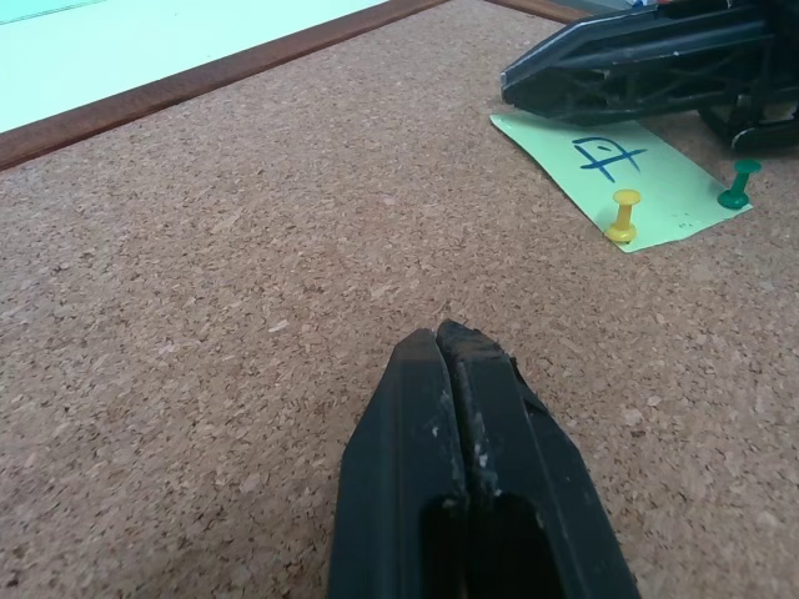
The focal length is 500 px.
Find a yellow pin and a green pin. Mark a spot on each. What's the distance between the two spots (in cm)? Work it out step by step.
Yellow pin: at (622, 231), depth ≈ 13.4 cm
Green pin: at (733, 199), depth ≈ 14.7 cm
Difference across the image ≈ 4.1 cm
Depth difference = 14.7 - 13.4 = 1.3 cm
Distance = √(difference across the image² + depth difference²) = √(4.1² + 1.3²) = 4.3 cm
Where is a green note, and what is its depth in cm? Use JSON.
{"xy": [597, 161], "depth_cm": 16.2}
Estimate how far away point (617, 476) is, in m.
0.090
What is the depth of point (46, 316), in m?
0.111
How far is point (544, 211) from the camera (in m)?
0.144
